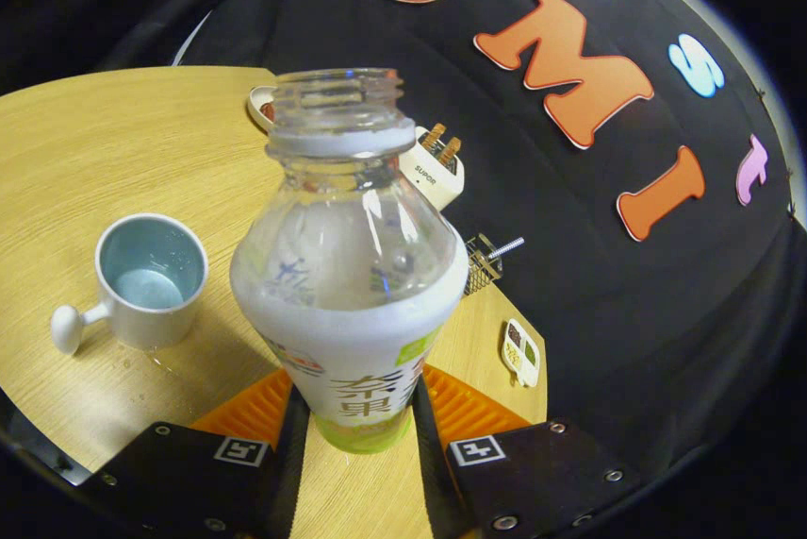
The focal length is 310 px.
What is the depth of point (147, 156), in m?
0.338
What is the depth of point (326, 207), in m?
0.068
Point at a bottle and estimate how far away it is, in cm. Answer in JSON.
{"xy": [347, 272], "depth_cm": 6.5}
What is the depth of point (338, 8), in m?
0.587
